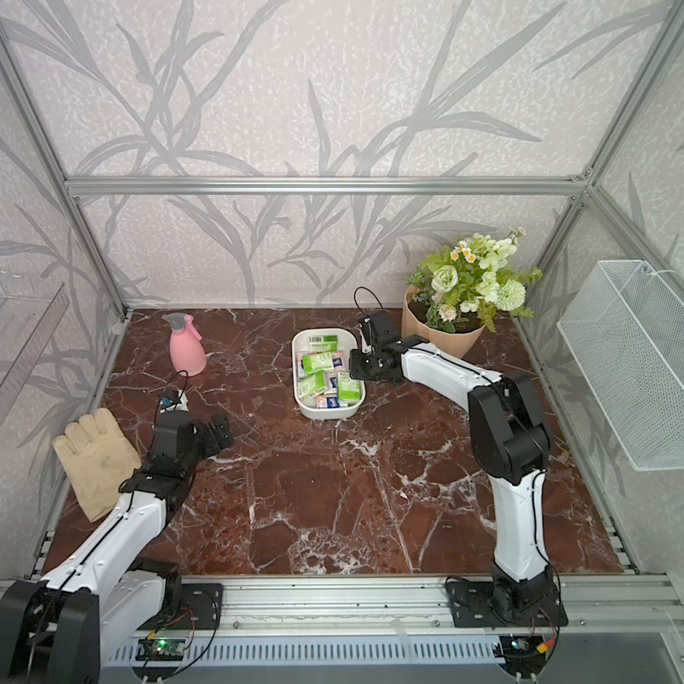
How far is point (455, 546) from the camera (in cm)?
81.9
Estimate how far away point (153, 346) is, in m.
1.14
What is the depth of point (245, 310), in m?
1.23
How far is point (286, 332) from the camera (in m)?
1.17
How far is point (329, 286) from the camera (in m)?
1.22
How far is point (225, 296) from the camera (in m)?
1.25
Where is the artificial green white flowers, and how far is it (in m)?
(456, 281), 0.898 m
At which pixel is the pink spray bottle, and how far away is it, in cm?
(186, 346), 100.7 cm
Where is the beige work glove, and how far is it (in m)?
(94, 454), 0.933 m
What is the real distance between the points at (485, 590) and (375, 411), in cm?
40.9
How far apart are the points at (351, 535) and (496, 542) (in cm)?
27.7
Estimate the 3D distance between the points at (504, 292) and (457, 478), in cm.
40.7
